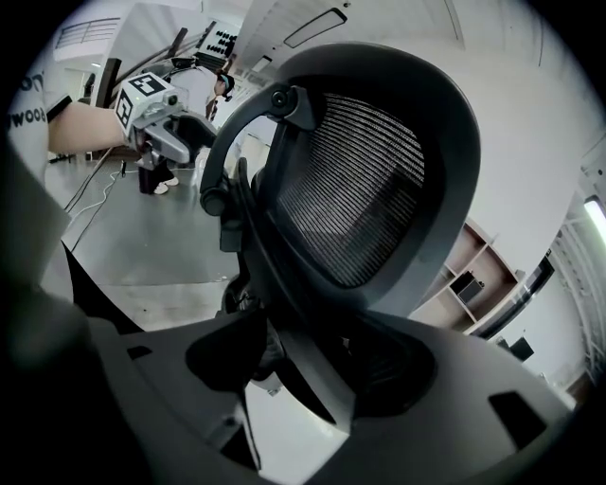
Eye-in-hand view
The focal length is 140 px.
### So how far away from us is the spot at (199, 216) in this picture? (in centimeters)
109 centimeters.

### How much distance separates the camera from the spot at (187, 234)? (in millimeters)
The camera is 896 millimeters from the spot at (187, 234).

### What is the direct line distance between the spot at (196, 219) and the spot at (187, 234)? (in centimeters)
About 20 centimeters, straight-line.

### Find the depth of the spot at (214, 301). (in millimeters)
Approximately 786 millimeters.

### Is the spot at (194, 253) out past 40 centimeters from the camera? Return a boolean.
True

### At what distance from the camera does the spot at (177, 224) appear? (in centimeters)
Around 90 centimeters.

